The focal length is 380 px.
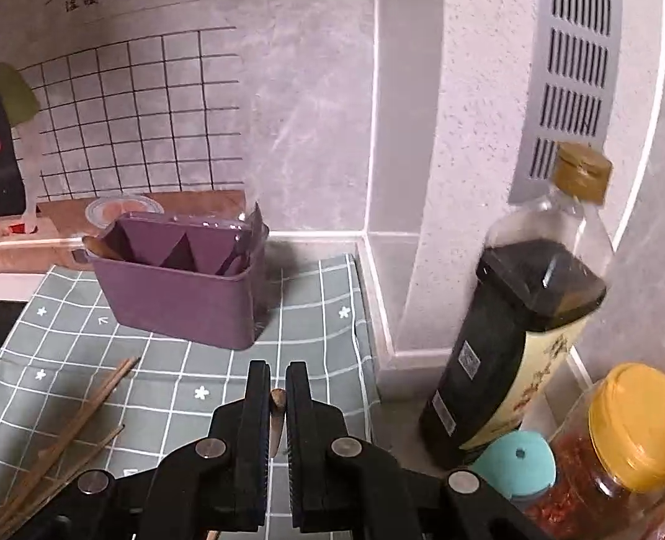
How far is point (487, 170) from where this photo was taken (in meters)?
0.232

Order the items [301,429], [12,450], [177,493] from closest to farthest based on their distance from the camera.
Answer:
[177,493] → [301,429] → [12,450]

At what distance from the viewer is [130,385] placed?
13.25 inches

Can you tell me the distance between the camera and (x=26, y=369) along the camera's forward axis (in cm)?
32.6

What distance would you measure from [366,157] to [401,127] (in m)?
0.131

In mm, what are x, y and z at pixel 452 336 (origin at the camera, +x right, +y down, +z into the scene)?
(107, 58, 323)

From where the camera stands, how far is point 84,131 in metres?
0.367

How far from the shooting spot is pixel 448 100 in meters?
0.204

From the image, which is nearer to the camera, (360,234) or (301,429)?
(301,429)

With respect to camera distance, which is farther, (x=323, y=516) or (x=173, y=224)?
(x=173, y=224)

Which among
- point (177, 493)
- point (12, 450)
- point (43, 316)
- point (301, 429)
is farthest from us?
point (43, 316)

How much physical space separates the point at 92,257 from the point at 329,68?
318 millimetres

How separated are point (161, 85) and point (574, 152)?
38.9cm

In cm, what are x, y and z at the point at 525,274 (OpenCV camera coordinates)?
(10.7, 0.2, 19.2)

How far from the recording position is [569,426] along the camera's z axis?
0.668 ft

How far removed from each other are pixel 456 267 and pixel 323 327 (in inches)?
7.23

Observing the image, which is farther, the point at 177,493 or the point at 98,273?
the point at 98,273

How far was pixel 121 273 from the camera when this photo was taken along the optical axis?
1.132 ft

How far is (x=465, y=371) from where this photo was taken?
9.71 inches

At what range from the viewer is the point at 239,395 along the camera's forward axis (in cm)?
34.4

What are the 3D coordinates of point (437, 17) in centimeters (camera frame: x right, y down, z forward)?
(6.7, -14.8, 18.5)

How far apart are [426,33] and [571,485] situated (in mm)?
316

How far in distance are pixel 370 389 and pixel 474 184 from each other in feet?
0.649
